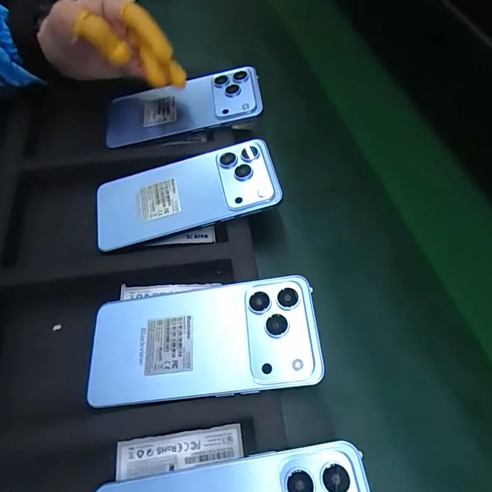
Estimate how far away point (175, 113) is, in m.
0.356
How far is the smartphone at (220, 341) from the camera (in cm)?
24.9
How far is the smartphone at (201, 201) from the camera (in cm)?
31.0
